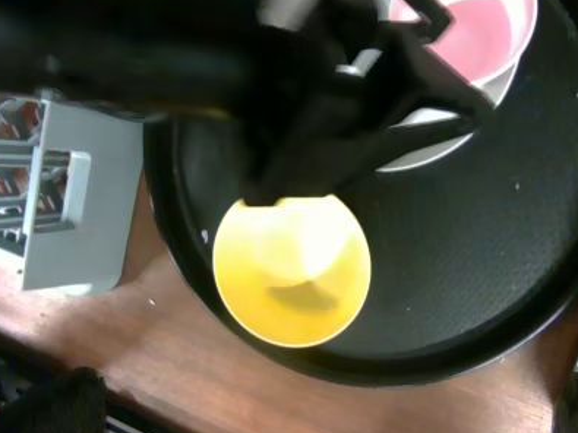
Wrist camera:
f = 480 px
The gripper's remaining advance to be level with the bowl near x=291, y=269 is 0.265 metres.
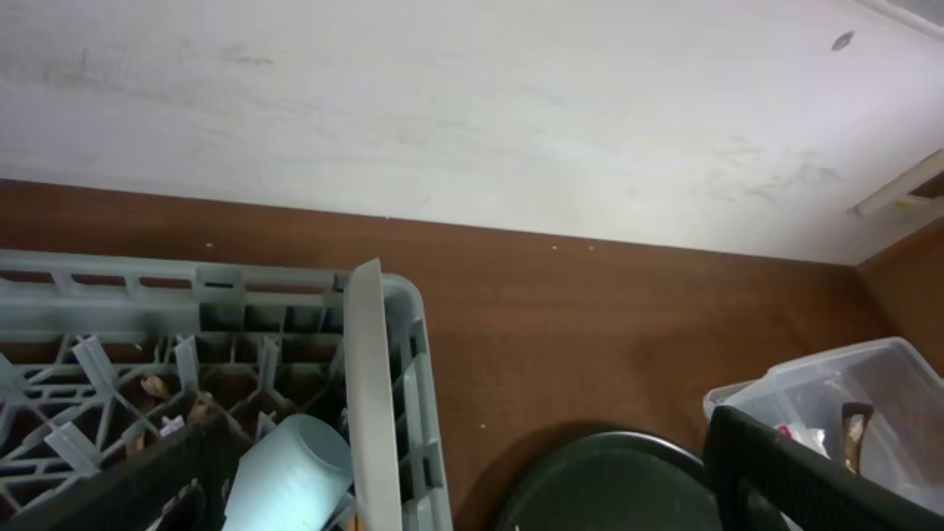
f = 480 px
The gripper's remaining advance to be level with the blue cup near x=288, y=480 is 0.119 metres.
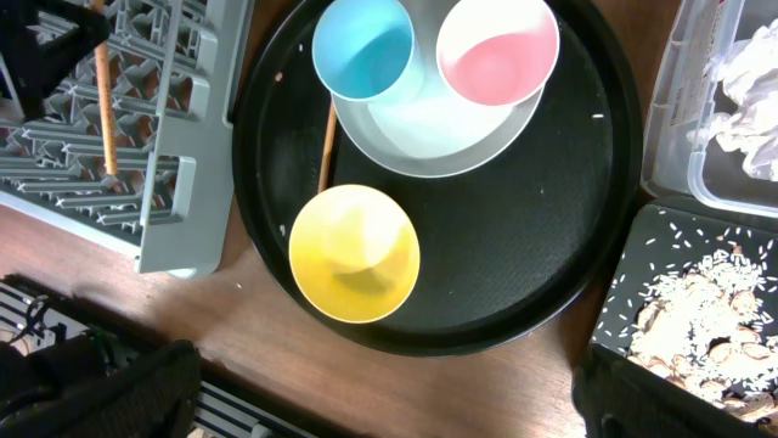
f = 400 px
The gripper's remaining advance to be level with the white tissue near x=748, y=73 is 0.215 metres.
